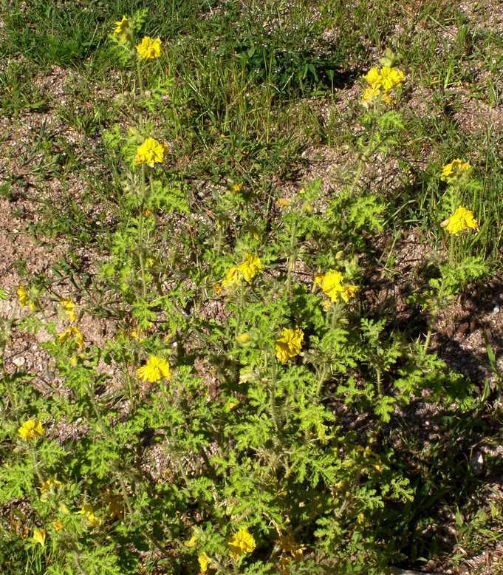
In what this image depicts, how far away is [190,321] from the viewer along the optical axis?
11.3ft

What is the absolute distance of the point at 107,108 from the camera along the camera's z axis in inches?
209

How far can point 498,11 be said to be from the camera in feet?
19.6

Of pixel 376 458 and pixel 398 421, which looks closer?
pixel 376 458

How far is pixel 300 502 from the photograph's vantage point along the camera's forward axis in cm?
325

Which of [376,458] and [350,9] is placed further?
[350,9]

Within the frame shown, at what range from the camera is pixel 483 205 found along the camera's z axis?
4.26 m

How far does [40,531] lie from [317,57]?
424 cm

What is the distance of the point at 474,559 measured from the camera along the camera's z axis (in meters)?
3.39

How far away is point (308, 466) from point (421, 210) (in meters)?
2.11

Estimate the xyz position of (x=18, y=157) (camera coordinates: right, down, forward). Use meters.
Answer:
(-1.79, -1.00, 5.02)

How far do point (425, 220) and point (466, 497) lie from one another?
6.16ft

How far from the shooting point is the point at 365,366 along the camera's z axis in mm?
4088

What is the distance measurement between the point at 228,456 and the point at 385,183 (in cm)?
247

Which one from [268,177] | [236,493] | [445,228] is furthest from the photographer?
[268,177]

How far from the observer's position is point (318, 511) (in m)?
3.20

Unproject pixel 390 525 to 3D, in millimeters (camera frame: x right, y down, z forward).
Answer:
(729, 1251, 3418)

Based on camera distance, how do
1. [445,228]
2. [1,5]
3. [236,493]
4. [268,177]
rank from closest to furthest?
[236,493]
[445,228]
[268,177]
[1,5]

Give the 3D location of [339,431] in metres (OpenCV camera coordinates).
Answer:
(0.52, 0.85, 3.84)

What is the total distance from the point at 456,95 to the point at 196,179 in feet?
7.43

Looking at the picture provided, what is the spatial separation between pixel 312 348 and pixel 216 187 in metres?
1.74

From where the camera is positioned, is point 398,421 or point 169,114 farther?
point 169,114

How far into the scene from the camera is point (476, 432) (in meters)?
3.79
